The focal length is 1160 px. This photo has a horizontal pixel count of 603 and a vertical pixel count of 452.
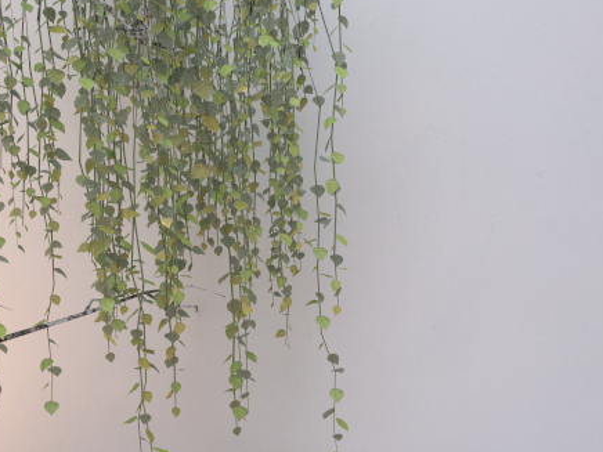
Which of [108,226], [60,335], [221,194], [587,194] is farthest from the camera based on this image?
[60,335]

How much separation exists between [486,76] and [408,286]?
498 millimetres

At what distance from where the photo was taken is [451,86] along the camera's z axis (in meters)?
2.63

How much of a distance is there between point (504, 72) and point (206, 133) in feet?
2.17

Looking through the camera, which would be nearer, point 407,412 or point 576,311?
point 576,311

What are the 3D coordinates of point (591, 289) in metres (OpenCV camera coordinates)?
(0.63, 0.13, 2.52)

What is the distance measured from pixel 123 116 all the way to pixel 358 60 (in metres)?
0.82

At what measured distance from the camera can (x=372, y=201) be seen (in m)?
2.71

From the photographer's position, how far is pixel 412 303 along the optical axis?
8.81ft

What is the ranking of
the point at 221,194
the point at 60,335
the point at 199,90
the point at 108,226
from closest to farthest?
1. the point at 108,226
2. the point at 199,90
3. the point at 221,194
4. the point at 60,335

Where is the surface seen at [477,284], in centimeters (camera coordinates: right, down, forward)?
(39, 13, 262)

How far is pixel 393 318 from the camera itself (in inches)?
106

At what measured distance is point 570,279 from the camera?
8.33 feet

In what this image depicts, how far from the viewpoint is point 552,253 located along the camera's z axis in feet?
8.38

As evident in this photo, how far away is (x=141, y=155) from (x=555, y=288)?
3.06 feet

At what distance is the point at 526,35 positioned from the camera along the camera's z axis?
8.40 feet

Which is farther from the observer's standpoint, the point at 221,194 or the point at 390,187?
the point at 390,187

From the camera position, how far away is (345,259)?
2.74 metres

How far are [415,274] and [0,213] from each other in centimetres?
106

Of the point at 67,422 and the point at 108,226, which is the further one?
the point at 67,422

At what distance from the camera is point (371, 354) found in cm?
273

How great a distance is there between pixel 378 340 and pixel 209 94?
78 centimetres

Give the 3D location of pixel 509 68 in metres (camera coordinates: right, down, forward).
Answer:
(0.44, -0.35, 2.58)
